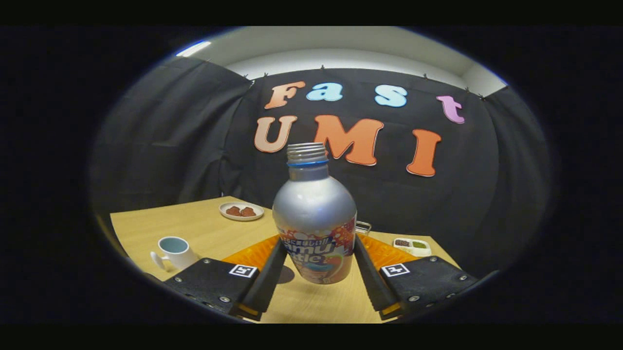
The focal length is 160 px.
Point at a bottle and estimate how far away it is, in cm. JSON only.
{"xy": [315, 218], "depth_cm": 10.1}
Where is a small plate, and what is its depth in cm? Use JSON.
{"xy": [241, 211], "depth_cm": 69.4}
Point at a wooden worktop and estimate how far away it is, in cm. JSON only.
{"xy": [204, 228], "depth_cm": 44.6}
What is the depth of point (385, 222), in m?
0.732
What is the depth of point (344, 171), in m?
0.794
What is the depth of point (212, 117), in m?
0.867
